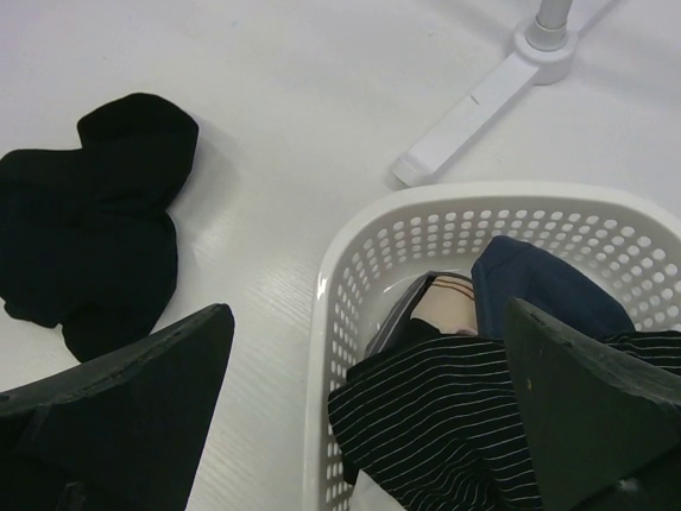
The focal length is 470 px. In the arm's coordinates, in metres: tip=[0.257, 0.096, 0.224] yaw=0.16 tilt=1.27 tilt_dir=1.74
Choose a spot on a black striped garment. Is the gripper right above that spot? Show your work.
Black striped garment: at (452, 426)
Spot straight below the gripper: (375, 361)
Gap right in the image ~ 0.034 m
Gap up in the image ~ -0.031 m
Image right, in the arm's axes = (cos(yaw), sin(yaw)) = (cos(0.16), sin(0.16)) = (0.987, 0.159)
Image up, in the arm's axes = (-sin(yaw), cos(yaw)) = (-0.159, 0.987)
Move = gap right * image right + gap up * image up = 0.034 * (0.987, 0.159) + (-0.031) * (-0.159, 0.987) = (0.038, -0.025) m
New position = tip + move = (0.257, 0.096) + (0.038, -0.025) = (0.295, 0.071) m
Length of the move = sqrt(0.038**2 + (-0.025)**2) = 0.045 m
Lined up (within 0.02 m)? 0.045 >= 0.02, so no
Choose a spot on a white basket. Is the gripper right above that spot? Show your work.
White basket: at (393, 219)
Spot straight below the gripper: (375, 361)
Gap right in the image ~ 0.010 m
Gap up in the image ~ 0.095 m
Image right, in the arm's axes = (cos(yaw), sin(yaw)) = (cos(0.16), sin(0.16)) = (0.987, 0.159)
Image up, in the arm's axes = (-sin(yaw), cos(yaw)) = (-0.159, 0.987)
Move = gap right * image right + gap up * image up = 0.010 * (0.987, 0.159) + 0.095 * (-0.159, 0.987) = (-0.005, 0.095) m
New position = tip + move = (0.257, 0.096) + (-0.005, 0.095) = (0.252, 0.191) m
Length of the move = sqrt((-0.005)**2 + 0.095**2) = 0.095 m
Lined up (within 0.02 m)? 0.095 >= 0.02, so no
